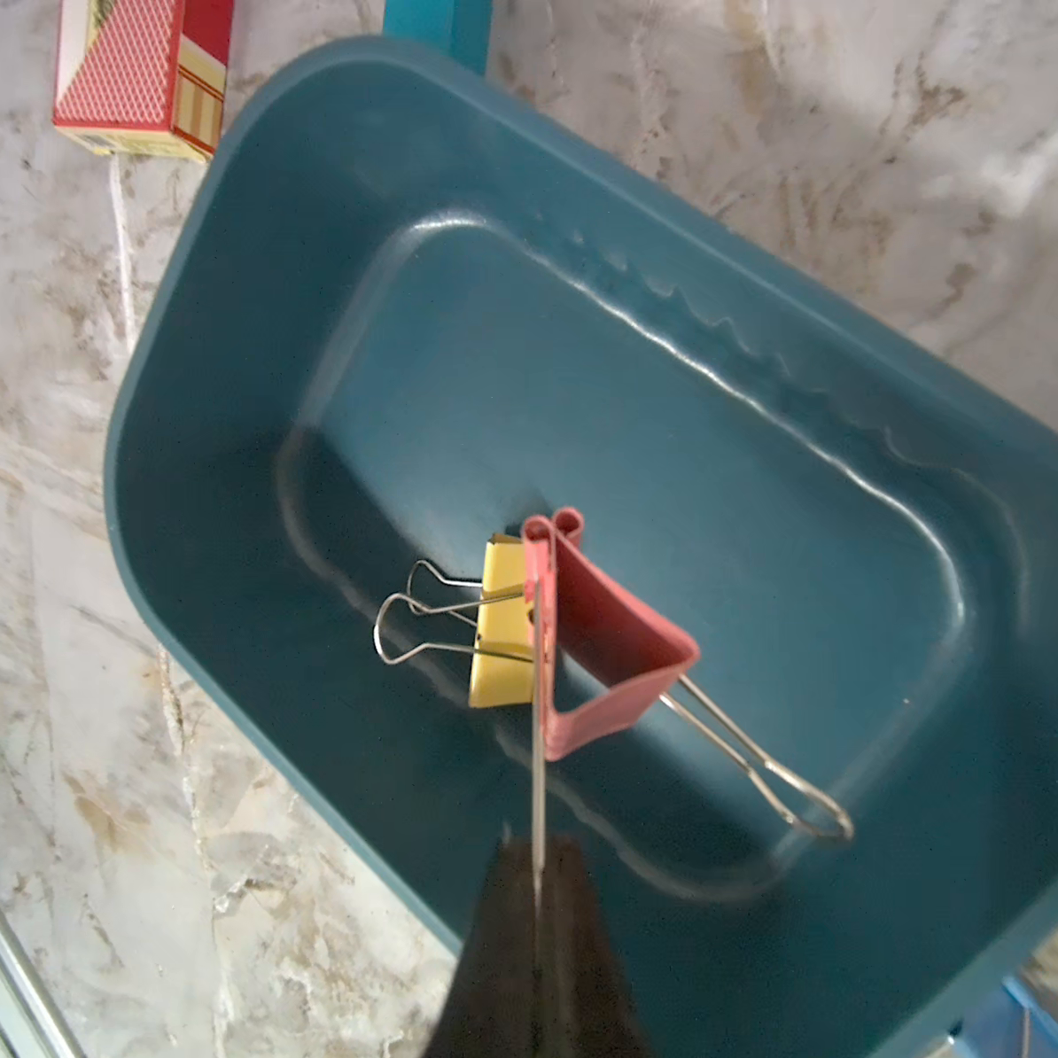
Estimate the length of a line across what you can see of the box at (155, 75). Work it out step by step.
Real size: about 7.0 cm
Opposite edges: (56, 70), (224, 80)
Size in pixels = sqrt((224 - 56)^2 + (80 - 70)^2) = 168 px
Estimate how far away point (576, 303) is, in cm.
19.0
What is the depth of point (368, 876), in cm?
23.9
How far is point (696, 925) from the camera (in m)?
0.18
